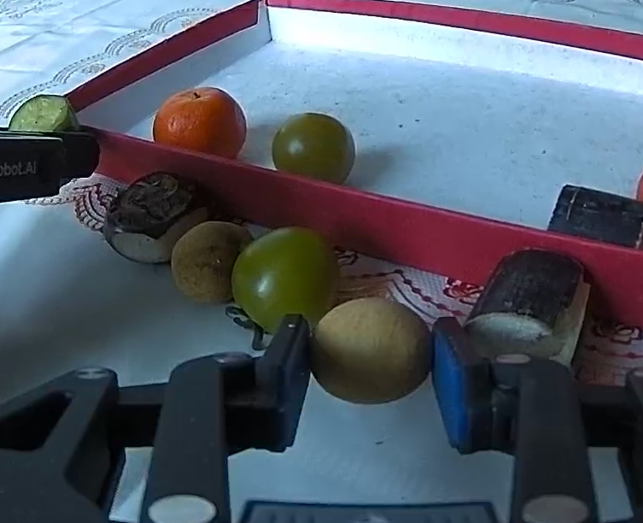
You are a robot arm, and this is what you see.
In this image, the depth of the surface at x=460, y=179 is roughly 0.266 m.
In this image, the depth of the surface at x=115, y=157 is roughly 0.271 m.
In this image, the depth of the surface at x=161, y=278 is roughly 0.235 m.
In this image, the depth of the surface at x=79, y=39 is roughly 0.487 m.
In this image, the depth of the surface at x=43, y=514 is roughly 0.058 m.
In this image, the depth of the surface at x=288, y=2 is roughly 0.399 m.
